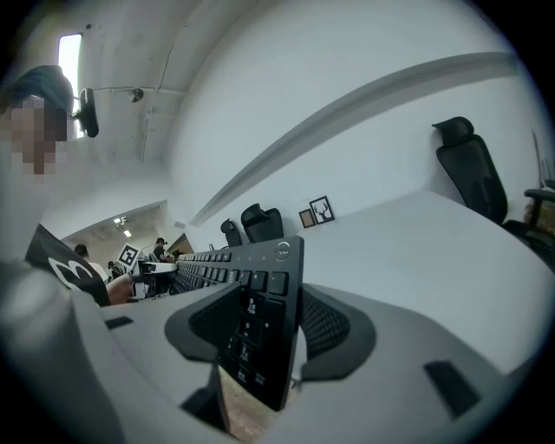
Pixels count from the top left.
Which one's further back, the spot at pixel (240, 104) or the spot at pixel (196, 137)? spot at pixel (196, 137)
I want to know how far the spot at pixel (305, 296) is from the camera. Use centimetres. 8.7
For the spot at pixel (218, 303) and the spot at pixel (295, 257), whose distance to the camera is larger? spot at pixel (295, 257)
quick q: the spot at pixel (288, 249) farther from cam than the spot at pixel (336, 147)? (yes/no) No.
